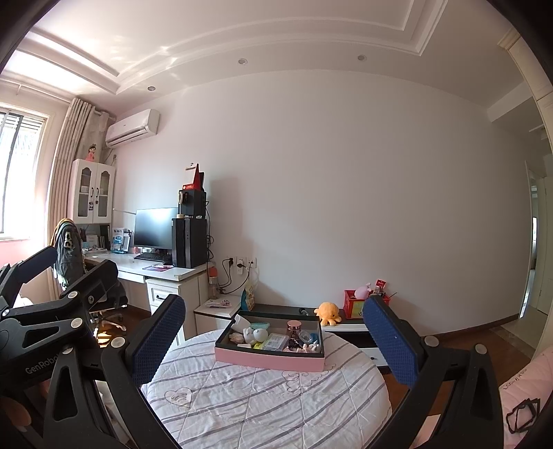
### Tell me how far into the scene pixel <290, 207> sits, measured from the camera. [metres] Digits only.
1.681

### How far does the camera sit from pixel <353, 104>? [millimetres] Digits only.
1561

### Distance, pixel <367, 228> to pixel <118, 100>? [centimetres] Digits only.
312.2

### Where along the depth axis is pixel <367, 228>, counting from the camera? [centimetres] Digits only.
158.3

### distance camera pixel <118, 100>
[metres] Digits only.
1.699

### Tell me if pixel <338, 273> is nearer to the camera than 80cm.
No

